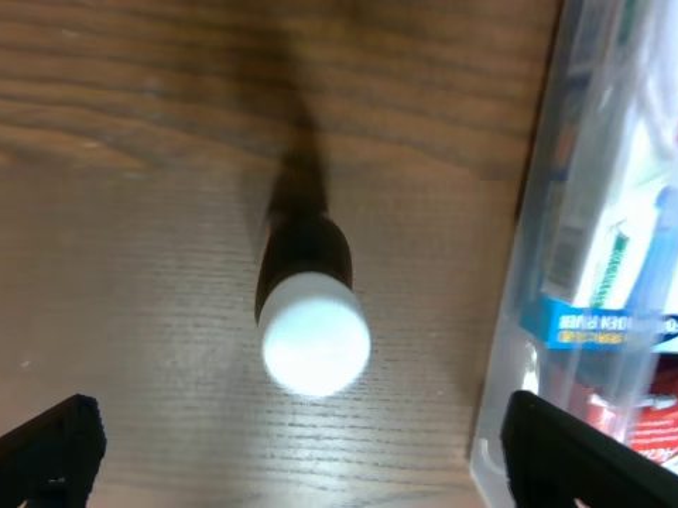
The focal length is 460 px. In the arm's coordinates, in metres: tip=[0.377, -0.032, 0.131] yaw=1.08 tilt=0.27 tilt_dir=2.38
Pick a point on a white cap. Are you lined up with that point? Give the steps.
White cap: at (314, 330)
Where the gripper would land: (280, 363)
Gap right in the picture ≈ 0.009 m
Gap up in the picture ≈ 0.009 m
Picture right, in the arm's axes = (cos(yaw), sin(yaw)) = (cos(1.08), sin(1.08)) = (0.471, 0.882)
Picture up, in the arm's axes = (-sin(yaw), cos(yaw)) = (-0.882, 0.471)
Move = gap right * picture right + gap up * picture up = 0.009 * (0.471, 0.882) + 0.009 * (-0.882, 0.471) = (-0.004, 0.012) m
New position = tip + move = (0.377, -0.032) + (-0.004, 0.012) = (0.373, -0.020) m
Length of the move = sqrt((-0.004)^2 + 0.012^2) = 0.013 m
Lined up (within 0.02 m)? 0.013 < 0.02, so yes
